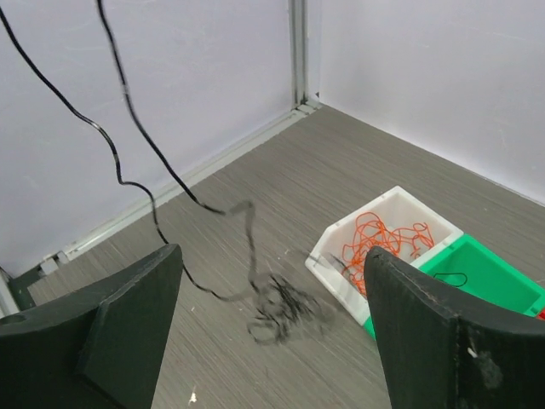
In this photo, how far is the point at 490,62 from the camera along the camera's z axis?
58.1cm

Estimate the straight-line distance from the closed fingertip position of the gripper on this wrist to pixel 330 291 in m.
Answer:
0.376

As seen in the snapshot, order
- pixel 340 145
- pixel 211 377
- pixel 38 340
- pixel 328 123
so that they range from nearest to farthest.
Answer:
1. pixel 38 340
2. pixel 211 377
3. pixel 340 145
4. pixel 328 123

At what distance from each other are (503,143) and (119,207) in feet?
2.374

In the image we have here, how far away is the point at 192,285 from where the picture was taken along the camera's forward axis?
1.835ft

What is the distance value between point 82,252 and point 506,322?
26.23 inches

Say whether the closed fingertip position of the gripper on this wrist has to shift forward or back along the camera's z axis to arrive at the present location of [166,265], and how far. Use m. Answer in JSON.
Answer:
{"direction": "back", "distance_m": 0.019}

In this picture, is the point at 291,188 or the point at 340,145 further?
the point at 340,145

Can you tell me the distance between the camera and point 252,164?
0.748m

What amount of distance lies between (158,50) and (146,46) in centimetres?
2.3

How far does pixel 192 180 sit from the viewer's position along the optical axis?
2.387 ft

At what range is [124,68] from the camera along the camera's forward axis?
0.605m

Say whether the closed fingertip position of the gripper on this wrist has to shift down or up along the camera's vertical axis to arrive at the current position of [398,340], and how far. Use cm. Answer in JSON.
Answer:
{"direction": "down", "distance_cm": 2.0}

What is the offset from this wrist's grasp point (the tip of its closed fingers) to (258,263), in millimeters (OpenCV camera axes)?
(-21, 73, 427)

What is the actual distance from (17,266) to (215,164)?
39.5 centimetres

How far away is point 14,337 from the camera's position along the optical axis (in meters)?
0.057

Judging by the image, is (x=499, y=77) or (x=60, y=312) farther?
(x=499, y=77)

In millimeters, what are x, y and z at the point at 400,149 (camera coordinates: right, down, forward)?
(261, -112, 744)

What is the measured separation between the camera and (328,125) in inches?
32.30

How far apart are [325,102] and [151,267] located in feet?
2.771

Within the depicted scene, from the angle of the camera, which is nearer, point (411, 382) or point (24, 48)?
point (411, 382)

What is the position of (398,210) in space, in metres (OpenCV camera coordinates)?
(0.190, 0.008, 0.554)

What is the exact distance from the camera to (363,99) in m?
0.808

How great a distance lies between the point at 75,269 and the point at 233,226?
0.869 ft

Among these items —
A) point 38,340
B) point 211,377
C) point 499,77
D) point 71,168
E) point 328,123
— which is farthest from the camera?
point 328,123

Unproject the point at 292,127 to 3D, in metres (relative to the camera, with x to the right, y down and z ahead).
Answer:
(0.045, -0.172, 0.824)

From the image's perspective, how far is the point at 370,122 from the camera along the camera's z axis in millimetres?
825
